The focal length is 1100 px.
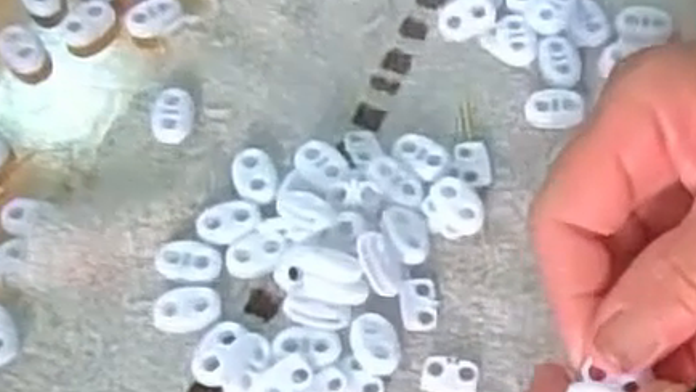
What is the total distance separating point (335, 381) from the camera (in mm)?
358

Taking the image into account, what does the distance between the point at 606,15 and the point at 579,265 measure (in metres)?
0.162

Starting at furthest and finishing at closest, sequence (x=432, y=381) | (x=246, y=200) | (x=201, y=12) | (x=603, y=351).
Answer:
(x=201, y=12)
(x=246, y=200)
(x=432, y=381)
(x=603, y=351)

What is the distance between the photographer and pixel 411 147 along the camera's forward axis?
0.398m

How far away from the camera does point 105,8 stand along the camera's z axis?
0.446 meters

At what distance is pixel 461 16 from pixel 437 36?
1.2 centimetres

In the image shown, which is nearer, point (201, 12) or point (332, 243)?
point (332, 243)

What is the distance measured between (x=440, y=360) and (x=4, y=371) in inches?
5.64

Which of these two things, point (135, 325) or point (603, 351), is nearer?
point (603, 351)

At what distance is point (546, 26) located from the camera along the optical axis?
0.416 m

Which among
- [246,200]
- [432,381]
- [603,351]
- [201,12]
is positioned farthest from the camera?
[201,12]

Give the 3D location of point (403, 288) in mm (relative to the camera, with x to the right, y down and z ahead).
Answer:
(19, 31, 371)

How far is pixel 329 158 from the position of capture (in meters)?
0.388

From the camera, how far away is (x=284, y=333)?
364mm

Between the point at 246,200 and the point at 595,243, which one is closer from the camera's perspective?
the point at 595,243

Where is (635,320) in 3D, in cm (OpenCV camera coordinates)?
(7.3, 3.2, 27.3)

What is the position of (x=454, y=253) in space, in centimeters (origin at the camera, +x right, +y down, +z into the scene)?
(3.7, 2.0, 37.8)

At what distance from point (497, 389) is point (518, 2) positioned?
155mm

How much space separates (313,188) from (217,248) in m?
0.039

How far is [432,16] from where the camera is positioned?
0.431 meters

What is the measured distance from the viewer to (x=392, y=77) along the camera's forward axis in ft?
1.378

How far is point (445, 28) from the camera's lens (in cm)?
42.7

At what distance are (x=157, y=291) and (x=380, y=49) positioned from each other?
0.412 feet
